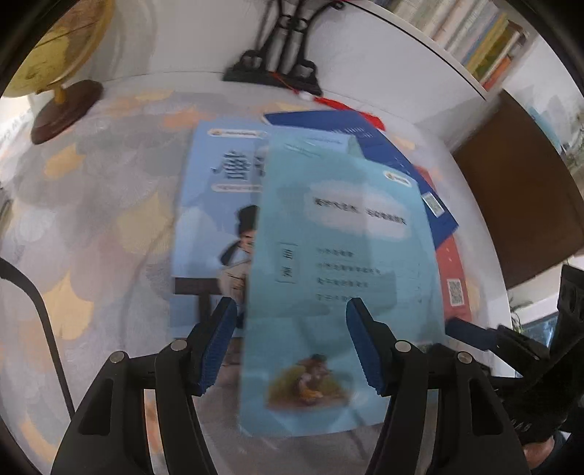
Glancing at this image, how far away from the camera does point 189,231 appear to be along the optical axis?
0.138 m

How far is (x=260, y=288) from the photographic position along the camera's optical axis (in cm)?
12.9

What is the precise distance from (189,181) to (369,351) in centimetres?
15.9

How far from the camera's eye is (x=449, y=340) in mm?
163

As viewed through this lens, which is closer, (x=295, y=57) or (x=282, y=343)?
(x=282, y=343)

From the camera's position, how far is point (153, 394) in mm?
93

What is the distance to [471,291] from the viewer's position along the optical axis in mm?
210

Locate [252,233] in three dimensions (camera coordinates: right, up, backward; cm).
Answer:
(-2.5, 0.7, -14.8)

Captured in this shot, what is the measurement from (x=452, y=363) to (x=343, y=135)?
22.7cm

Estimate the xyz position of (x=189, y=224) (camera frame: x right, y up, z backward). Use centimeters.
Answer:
(-6.7, 1.3, -14.0)

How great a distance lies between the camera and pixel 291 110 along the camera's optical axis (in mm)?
249

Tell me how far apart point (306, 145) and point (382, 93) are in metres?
0.275

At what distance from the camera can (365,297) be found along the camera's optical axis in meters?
0.141

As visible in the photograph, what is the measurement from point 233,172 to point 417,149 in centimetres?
32.8

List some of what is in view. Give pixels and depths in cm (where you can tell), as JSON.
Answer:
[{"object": "counter", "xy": [91, 227]}, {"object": "pale-blue book", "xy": [215, 205], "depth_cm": 15.1}, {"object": "teal book", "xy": [339, 285], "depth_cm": 14.1}]

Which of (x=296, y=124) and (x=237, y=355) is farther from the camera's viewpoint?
(x=296, y=124)

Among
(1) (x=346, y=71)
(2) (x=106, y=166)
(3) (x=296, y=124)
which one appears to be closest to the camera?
(2) (x=106, y=166)

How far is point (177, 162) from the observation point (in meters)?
0.166
